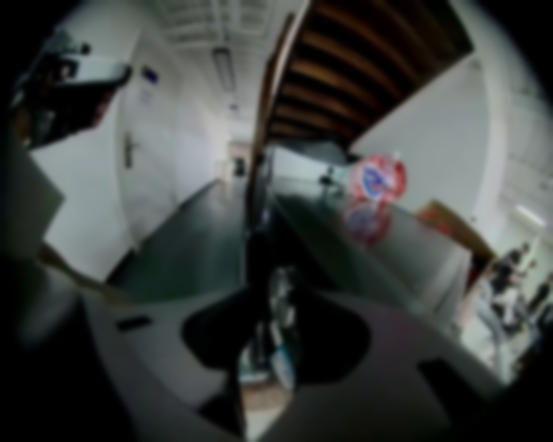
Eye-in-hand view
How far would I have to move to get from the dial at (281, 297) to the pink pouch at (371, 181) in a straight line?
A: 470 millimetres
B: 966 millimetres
A: 470 millimetres
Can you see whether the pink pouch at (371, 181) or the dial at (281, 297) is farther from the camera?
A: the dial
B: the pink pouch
B: the pink pouch
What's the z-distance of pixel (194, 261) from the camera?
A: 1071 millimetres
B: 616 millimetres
A: 1071 millimetres
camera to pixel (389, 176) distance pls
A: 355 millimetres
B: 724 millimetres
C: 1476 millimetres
A: 355 millimetres
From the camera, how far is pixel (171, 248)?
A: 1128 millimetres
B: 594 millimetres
A: 1128 millimetres
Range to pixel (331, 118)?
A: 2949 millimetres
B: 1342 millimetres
B: 1342 millimetres
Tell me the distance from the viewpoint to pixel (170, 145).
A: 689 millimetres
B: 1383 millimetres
B: 1383 millimetres
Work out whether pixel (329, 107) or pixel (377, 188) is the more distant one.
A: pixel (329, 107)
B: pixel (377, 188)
A: pixel (329, 107)
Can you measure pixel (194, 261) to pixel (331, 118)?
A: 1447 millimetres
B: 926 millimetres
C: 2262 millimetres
C: 2262 millimetres
